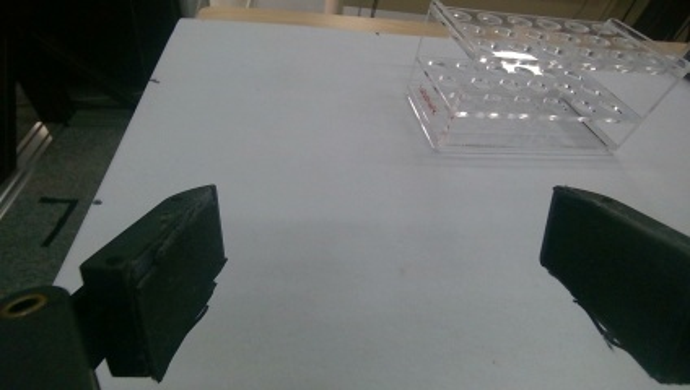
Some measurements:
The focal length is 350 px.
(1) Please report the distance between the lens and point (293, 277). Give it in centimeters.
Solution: 16.5 cm
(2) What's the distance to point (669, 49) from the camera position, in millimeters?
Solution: 527 mm
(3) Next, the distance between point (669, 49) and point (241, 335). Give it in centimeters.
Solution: 70.9 cm
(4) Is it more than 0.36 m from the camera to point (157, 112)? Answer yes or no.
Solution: no
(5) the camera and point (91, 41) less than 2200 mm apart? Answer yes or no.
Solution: yes
